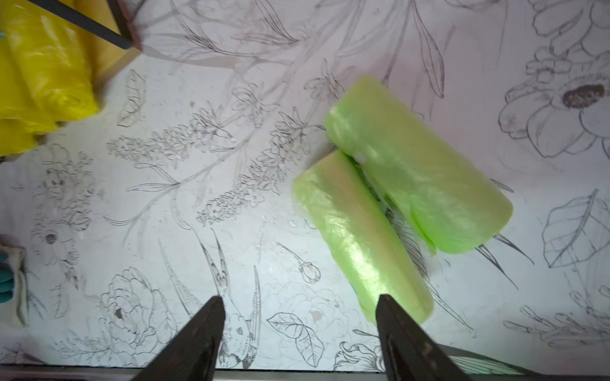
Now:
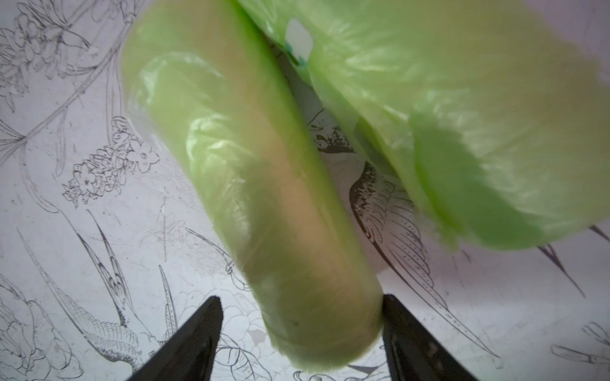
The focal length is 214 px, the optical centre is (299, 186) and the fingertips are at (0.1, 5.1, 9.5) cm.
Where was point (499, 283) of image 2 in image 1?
[468, 279]
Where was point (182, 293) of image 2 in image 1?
[267, 285]
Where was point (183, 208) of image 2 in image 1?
[275, 229]
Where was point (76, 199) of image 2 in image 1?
[204, 221]
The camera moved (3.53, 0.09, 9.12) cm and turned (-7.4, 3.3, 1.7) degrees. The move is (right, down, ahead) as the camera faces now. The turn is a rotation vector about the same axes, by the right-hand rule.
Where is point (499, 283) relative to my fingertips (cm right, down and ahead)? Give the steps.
Same point in image 1: (468, 279)
Lens distortion: small
Corrected for the turn = (468, 279) rotated by (7.4, -3.3, -1.7) degrees = (444, 240)
Parallax in x = 444 - 499 = -55 px
Pixels from centre = 444 - 299 = 145 px
Depth = (focal length × move right - pixels from centre × move ahead) / parallax = (214 × 3.53 - 145 × 9.12) / (-55) = (755.42 - 1322.4) / (-55) = -566.98 / (-55) = 10.3 cm
Right of the camera ≈ 9.7 cm
Down from the camera ≈ 4.3 cm
From the fingertips = (right, down, depth) - fingertips = (9.7, 4.3, 10.3) - (0.1, 5.1, 9.5) = (9.6, -0.8, 0.8) cm
Would closing now pinch that exact spot? no
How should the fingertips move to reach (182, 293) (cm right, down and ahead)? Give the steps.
Same point in image 1: (267, 285)
Lens distortion: small
Corrected for the turn = (267, 285) rotated by (7.4, -3.3, -1.7) degrees = (259, 255)
Parallax in x = 259 - 182 = 77 px
Pixels from centre = 259 - 299 = -40 px
Depth = (focal length × move right - pixels from centre × move ahead) / parallax = (214 × 3.53 - (-40) × 9.12) / 77 = (755.42 - (-364.8)) / 77 = 1120.22 / 77 = 14.5 cm
Right of the camera ≈ -7.9 cm
Down from the camera ≈ 6.8 cm
From the fingertips = (right, down, depth) - fingertips = (-7.9, 6.8, 14.5) - (0.1, 5.1, 9.5) = (-8.0, 1.7, 5.0) cm
Would closing now pinch that exact spot? no
